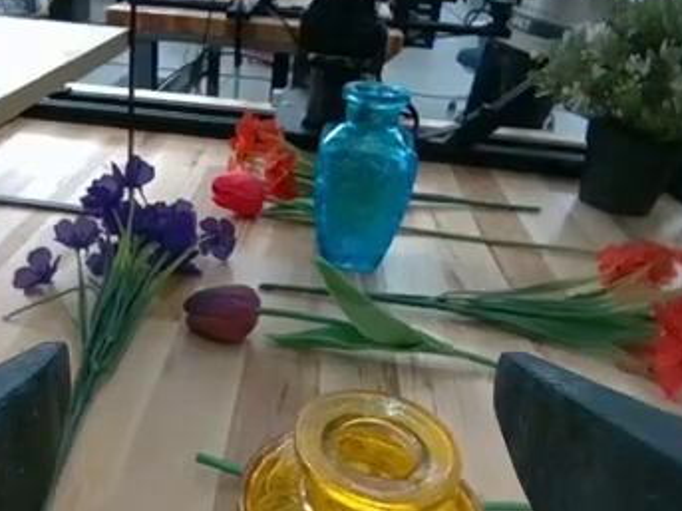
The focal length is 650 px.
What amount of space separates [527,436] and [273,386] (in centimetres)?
25.7

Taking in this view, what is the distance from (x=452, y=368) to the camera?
1.278ft

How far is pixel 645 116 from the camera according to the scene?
1.925 ft

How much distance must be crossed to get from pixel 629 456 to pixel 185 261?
15.49 inches

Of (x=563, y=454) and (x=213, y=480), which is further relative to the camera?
(x=213, y=480)

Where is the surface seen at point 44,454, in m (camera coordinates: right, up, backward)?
(-0.043, -0.029, -0.088)

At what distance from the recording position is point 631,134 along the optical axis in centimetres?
62.8

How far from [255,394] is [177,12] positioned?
1.78 meters

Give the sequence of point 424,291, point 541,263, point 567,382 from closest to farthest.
point 567,382 < point 424,291 < point 541,263

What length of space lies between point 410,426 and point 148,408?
16.9cm

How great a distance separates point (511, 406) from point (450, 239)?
1.478 ft

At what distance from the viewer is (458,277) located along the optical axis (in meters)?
0.49

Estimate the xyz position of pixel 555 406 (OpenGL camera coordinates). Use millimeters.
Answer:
(30, -21, -96)

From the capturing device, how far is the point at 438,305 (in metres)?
0.45

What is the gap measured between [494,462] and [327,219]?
0.670 ft

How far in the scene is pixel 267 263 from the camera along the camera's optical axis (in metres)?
0.47

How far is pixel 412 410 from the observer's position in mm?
205

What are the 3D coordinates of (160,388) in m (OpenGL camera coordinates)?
(-0.096, -0.071, -0.331)

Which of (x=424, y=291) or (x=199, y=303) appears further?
(x=424, y=291)

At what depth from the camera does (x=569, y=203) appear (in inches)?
26.12

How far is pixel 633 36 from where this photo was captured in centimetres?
58.4

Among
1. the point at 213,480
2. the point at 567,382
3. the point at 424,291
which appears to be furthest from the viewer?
the point at 424,291

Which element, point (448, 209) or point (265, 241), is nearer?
point (265, 241)
